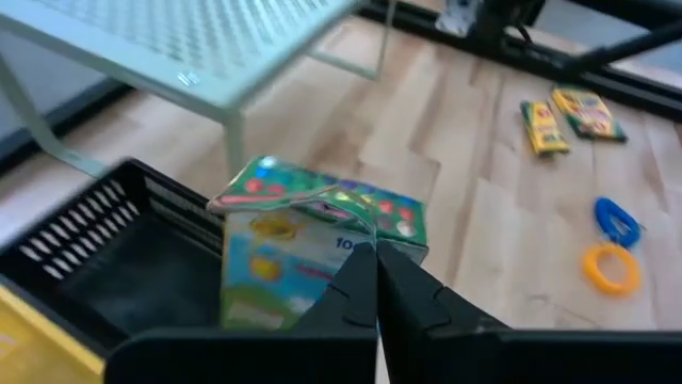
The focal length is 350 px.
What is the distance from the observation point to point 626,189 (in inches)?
16.08

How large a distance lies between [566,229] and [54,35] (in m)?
0.445

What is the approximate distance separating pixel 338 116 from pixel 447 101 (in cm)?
15.9

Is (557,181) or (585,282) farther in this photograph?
(557,181)

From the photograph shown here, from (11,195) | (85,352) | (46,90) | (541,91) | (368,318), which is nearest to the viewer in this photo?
(368,318)

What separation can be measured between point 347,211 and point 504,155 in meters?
0.365

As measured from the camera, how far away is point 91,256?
0.266 metres

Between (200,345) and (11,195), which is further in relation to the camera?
(11,195)

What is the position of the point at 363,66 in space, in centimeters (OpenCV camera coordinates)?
(2.9, -18.6, 49.9)

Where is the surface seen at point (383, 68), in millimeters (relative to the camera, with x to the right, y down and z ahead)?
(57, -185, 503)

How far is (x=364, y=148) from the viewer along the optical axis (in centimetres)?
39.2

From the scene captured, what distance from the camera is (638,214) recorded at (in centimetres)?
38.4

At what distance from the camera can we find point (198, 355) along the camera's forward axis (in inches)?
1.37

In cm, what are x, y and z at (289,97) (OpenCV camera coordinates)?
(-6.9, -12.3, 43.3)

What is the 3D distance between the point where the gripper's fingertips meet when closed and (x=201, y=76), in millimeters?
145

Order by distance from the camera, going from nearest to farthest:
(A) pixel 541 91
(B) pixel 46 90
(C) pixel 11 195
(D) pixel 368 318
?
(D) pixel 368 318 → (C) pixel 11 195 → (B) pixel 46 90 → (A) pixel 541 91

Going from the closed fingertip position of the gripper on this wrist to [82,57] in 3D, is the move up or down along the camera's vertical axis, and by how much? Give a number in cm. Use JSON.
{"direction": "up", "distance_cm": 9.8}

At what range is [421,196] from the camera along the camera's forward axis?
35.7 centimetres

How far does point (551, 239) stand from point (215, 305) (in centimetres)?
31.9

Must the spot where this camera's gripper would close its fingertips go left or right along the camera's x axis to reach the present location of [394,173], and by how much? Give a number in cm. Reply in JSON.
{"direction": "right", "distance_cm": 4.5}

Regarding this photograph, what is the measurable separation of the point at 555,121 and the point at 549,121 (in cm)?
4.9

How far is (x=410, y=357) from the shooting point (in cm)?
6.8

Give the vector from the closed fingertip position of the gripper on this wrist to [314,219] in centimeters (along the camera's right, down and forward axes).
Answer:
(-2.0, -1.1, 0.6)

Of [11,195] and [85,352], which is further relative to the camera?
[11,195]

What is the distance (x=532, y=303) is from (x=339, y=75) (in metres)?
0.360

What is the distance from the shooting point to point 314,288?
0.410 ft

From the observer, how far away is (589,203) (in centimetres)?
38.4
